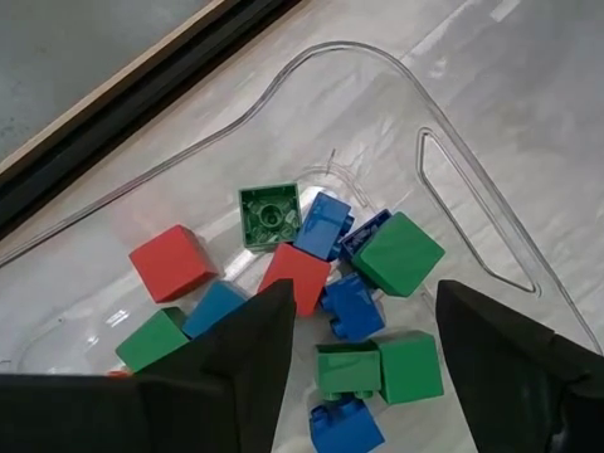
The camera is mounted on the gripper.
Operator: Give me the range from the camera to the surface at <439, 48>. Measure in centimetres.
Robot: That's 26.9 centimetres.
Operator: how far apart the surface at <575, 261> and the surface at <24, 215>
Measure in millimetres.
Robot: ~339 millimetres
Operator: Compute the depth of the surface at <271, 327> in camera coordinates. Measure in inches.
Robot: Roughly 3.2 inches from the viewpoint.
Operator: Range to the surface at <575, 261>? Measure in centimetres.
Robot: The depth is 25.0 centimetres.
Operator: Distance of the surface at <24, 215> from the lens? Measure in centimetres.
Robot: I'd estimate 24.5 centimetres.
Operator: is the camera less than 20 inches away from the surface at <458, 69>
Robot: yes
